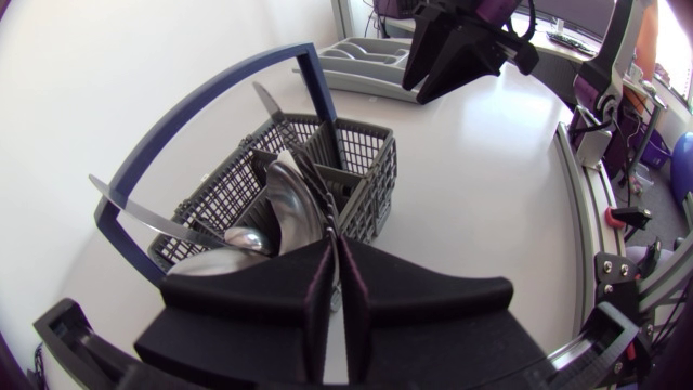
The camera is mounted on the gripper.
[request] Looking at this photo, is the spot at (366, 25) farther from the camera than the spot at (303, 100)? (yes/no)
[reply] yes
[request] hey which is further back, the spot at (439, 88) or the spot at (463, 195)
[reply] spot at (463, 195)
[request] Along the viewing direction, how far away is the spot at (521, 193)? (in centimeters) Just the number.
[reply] 27.5
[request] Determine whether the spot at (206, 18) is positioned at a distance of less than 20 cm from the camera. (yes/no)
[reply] no
